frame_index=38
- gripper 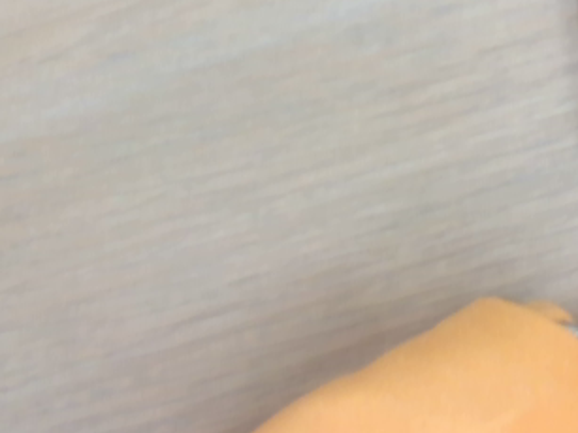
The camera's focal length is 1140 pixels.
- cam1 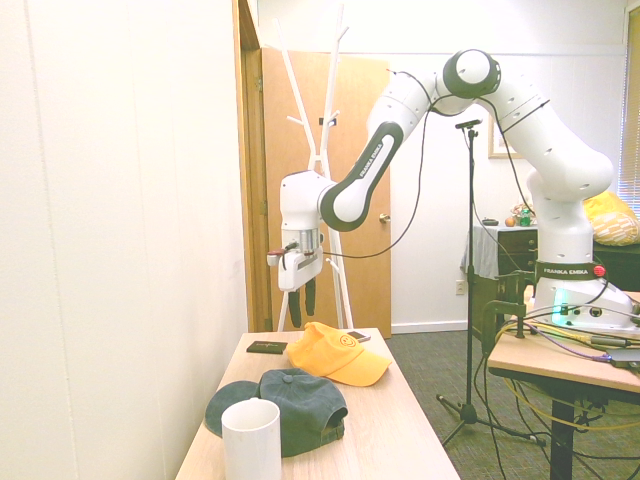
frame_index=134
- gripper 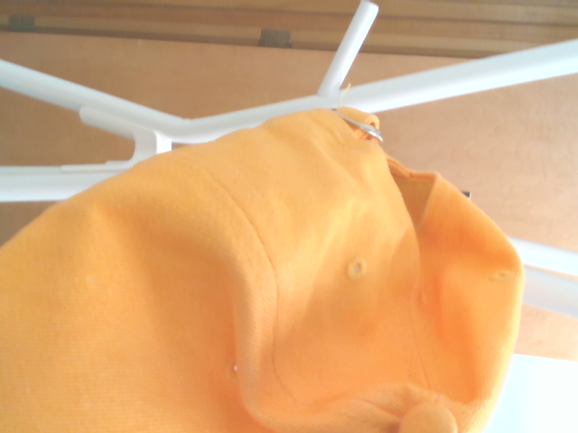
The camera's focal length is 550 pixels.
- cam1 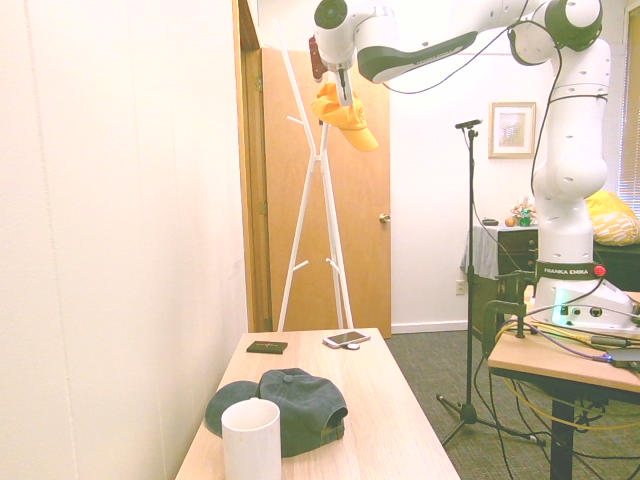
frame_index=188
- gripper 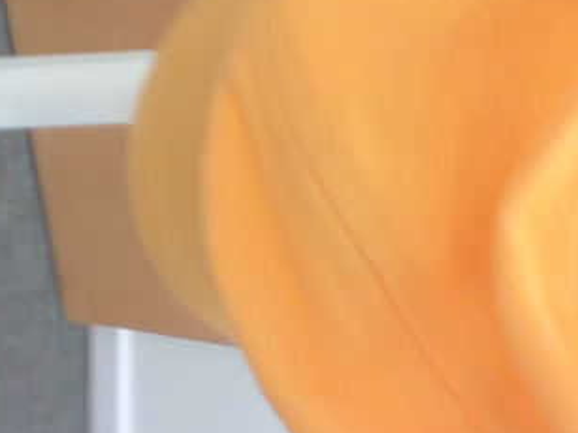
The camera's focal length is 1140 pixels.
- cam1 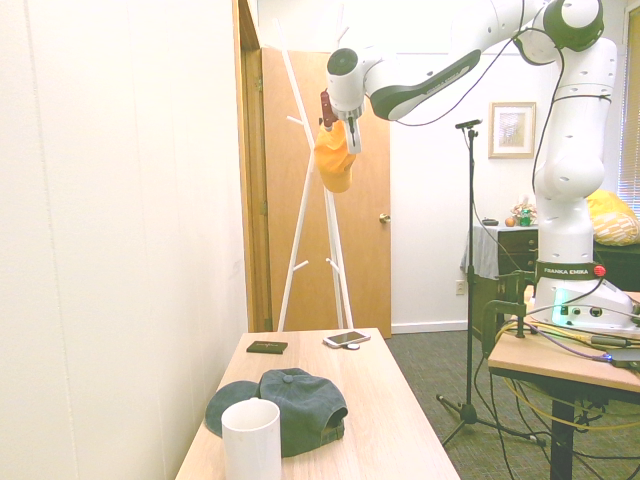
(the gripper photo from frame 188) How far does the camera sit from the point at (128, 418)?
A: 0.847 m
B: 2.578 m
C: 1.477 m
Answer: B: 2.578 m
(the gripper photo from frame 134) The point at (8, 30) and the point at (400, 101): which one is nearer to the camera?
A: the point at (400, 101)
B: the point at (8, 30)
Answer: A: the point at (400, 101)
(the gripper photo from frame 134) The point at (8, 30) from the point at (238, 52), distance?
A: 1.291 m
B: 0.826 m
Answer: B: 0.826 m
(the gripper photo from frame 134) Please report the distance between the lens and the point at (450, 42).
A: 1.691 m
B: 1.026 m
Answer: A: 1.691 m
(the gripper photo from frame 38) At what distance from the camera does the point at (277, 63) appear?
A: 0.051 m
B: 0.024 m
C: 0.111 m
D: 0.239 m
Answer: D: 0.239 m
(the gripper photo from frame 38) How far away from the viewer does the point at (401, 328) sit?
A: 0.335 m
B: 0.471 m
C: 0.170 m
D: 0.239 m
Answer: D: 0.239 m
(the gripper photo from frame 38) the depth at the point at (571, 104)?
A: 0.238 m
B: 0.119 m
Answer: A: 0.238 m
